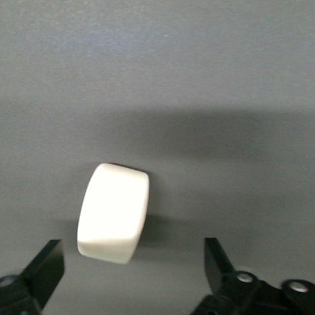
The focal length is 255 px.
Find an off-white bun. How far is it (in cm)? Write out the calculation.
Location: (113, 213)
Endpoints: (101, 260), (125, 166)
Size in the image = √((125 − 101)² + (260 − 166)²) = 97 px
True size ≈ 5.9 cm
Depth = focal length × true size ÷ size in the image = 255 × 5.9 ÷ 97 = 15.5 cm
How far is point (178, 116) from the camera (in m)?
0.157
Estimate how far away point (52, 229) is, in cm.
18.7
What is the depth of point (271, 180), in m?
0.167
